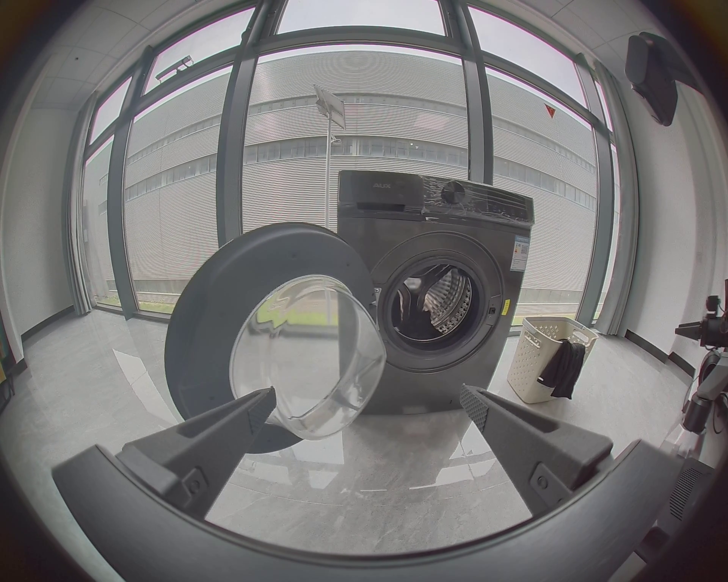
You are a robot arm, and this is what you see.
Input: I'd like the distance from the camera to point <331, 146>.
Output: Roughly 96.8 cm from the viewpoint.
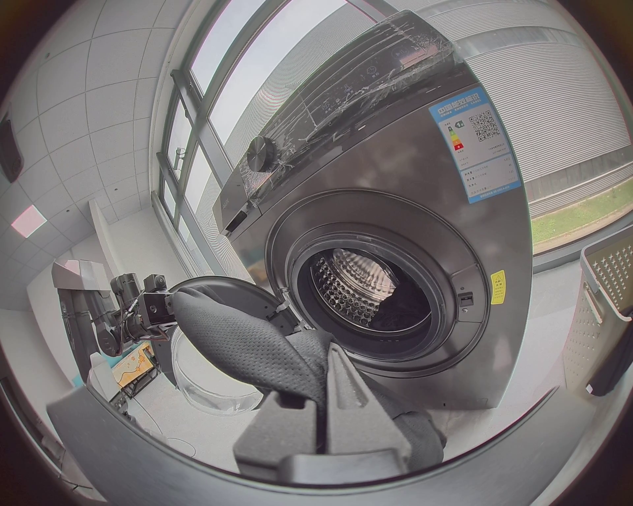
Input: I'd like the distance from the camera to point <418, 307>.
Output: Roughly 40.6 cm from the viewpoint.
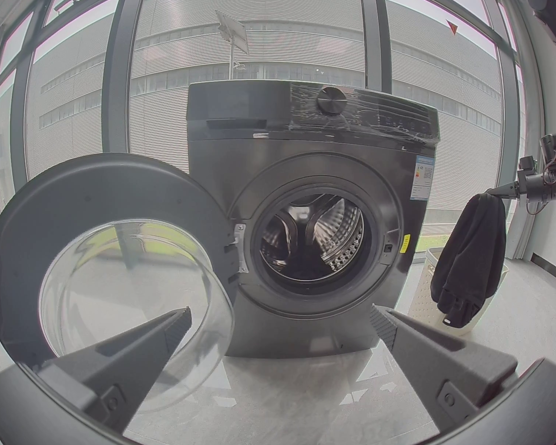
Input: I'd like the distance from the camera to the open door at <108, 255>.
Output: Roughly 18.9 cm from the viewpoint.
